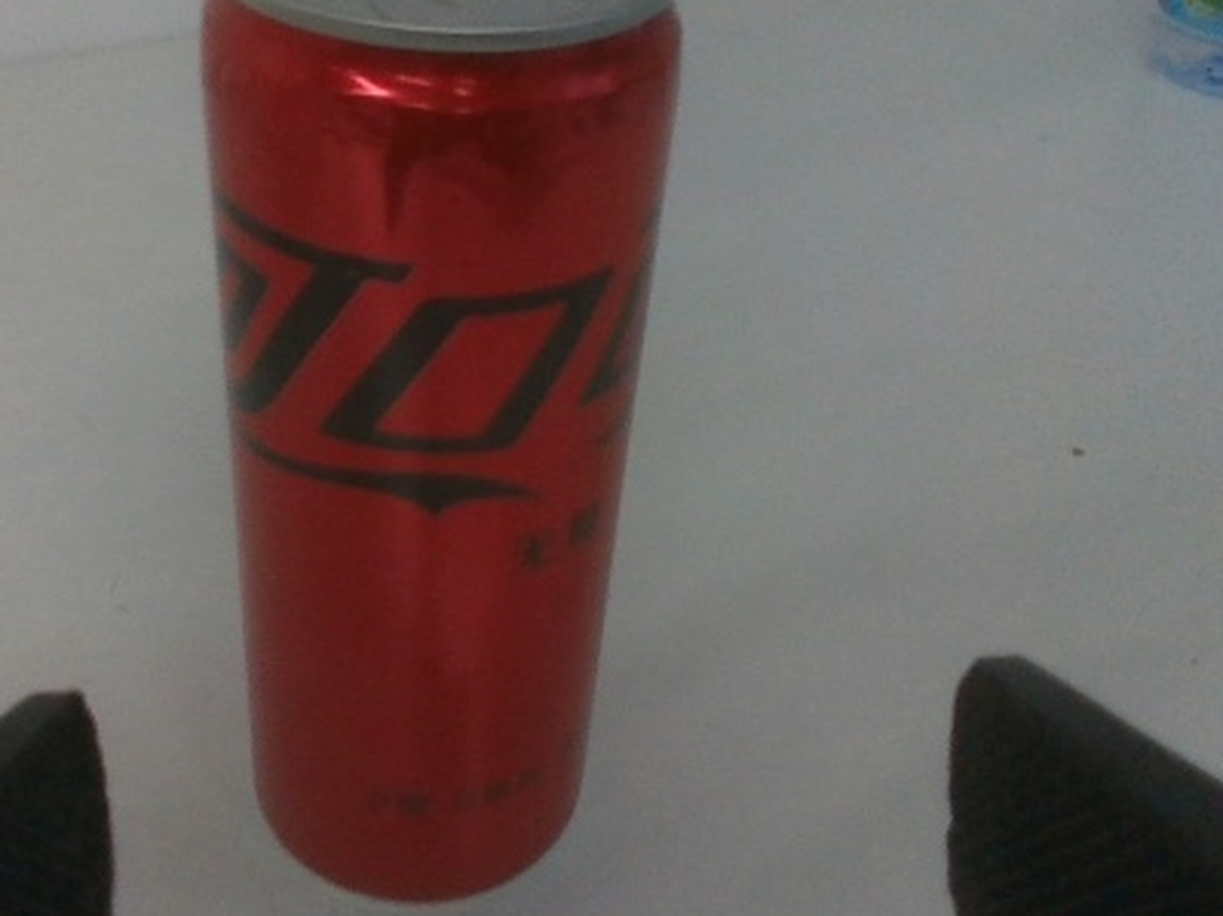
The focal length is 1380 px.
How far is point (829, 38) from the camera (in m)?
0.563
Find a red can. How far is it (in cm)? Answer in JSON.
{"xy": [439, 375], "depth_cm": 15.7}
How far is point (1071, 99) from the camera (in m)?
0.518
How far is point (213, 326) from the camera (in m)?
0.369
